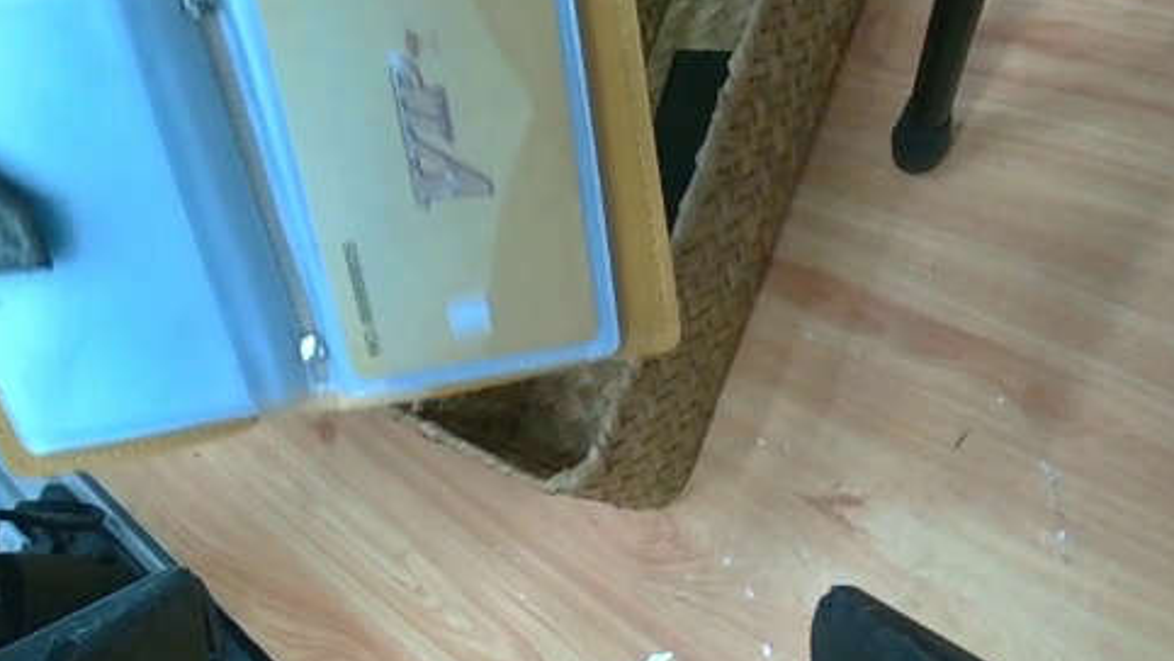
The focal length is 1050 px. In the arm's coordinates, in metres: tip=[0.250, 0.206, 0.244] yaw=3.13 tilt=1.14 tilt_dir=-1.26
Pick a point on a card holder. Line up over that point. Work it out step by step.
Card holder: pixel (268, 93)
Spot straight below the gripper: (947, 620)
Offset right in the picture ≈ -0.058 m
Offset up in the picture ≈ 0.097 m
Picture right, in the arm's axes = (cos(yaw), sin(yaw)) = (cos(3.13), sin(3.13)) = (-1.000, 0.012)
Picture up, in the arm's axes = (-sin(yaw), cos(yaw)) = (-0.012, -1.000)
Move = offset right × picture right + offset up × picture up = -0.058 × (-1.000, 0.012) + 0.097 × (-0.012, -1.000) = (0.057, -0.098) m
Target = tip + move = (0.250, 0.206) + (0.057, -0.098) = (0.307, 0.108) m
Distance to move = √(0.057² + (-0.098)²) = 0.113 m
Lined up before the move (within 0.02 m)? 0.113 ≥ 0.02, so no
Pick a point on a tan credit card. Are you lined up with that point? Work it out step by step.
Tan credit card: pixel (404, 8)
Spot straight below the gripper: (947, 620)
Offset right in the picture ≈ -0.031 m
Offset up in the picture ≈ 0.110 m
Picture right, in the arm's axes = (cos(yaw), sin(yaw)) = (cos(3.13), sin(3.13)) = (-1.000, 0.012)
Picture up, in the arm's axes = (-sin(yaw), cos(yaw)) = (-0.012, -1.000)
Move = offset right × picture right + offset up × picture up = -0.031 × (-1.000, 0.012) + 0.110 × (-0.012, -1.000) = (0.030, -0.110) m
Target = tip + move = (0.250, 0.206) + (0.030, -0.110) = (0.280, 0.096) m
Distance to move = √(0.030² + (-0.110)²) = 0.114 m
Lined up (within 0.02 m)? 0.114 ≥ 0.02, so no
